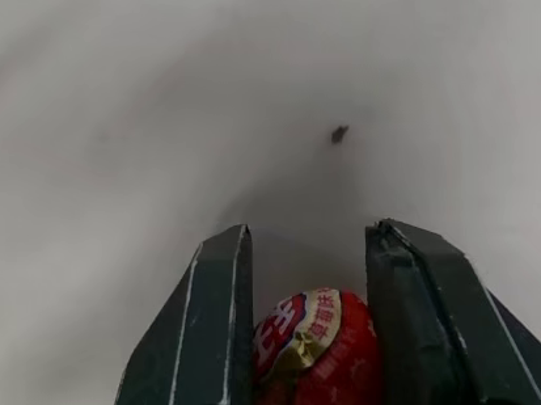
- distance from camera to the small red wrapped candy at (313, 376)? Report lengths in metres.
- 0.081 m.
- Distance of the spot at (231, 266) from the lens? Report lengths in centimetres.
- 7.2 cm.
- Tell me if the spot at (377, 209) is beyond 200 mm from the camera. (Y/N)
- N.
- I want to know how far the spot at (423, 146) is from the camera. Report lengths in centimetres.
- 10.9 cm.
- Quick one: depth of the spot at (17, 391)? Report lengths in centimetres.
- 9.4 cm.
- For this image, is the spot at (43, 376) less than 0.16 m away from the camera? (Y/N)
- Y.
